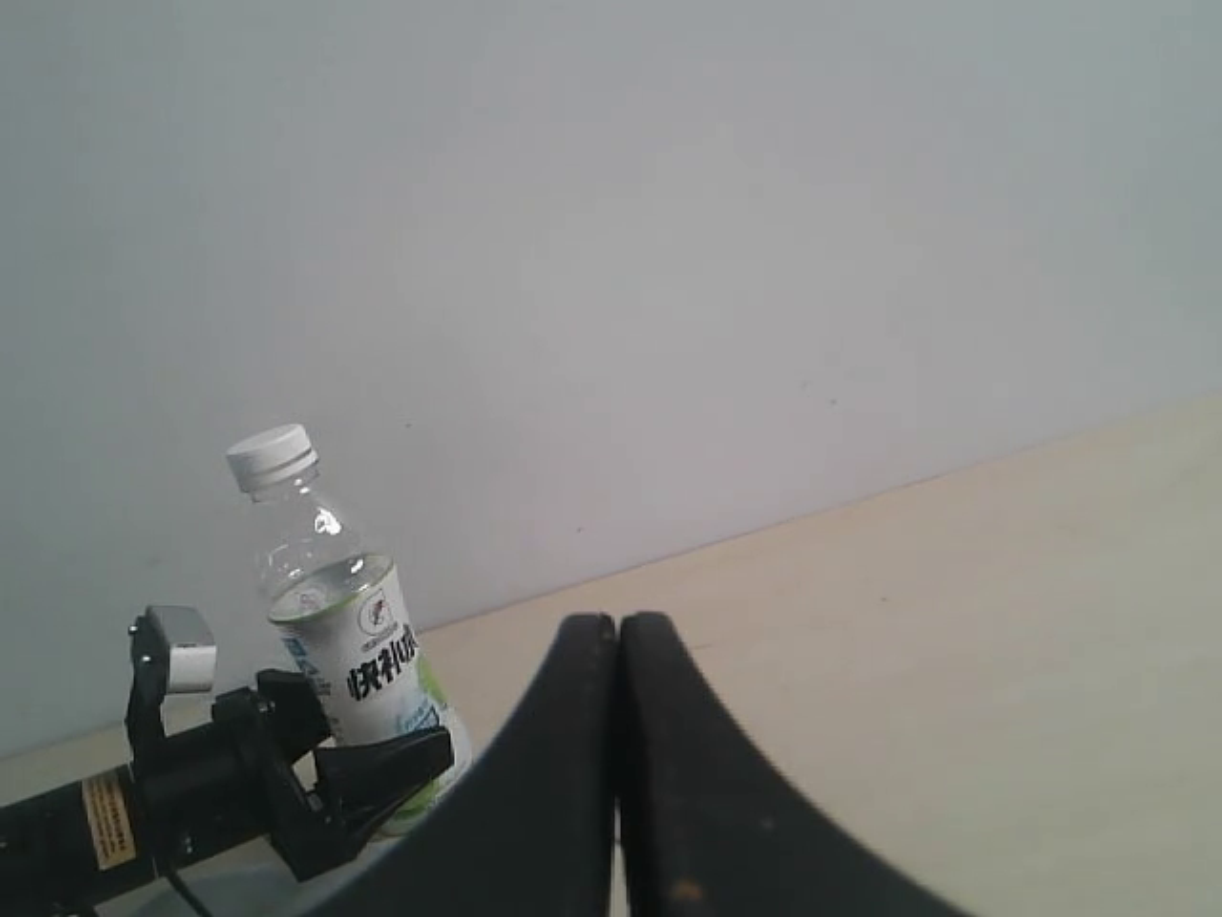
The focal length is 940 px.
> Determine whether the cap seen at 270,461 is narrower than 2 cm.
No
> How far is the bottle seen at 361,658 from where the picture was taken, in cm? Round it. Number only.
47
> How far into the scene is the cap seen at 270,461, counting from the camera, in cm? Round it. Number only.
45
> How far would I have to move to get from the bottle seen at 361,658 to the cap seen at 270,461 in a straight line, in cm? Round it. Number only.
11
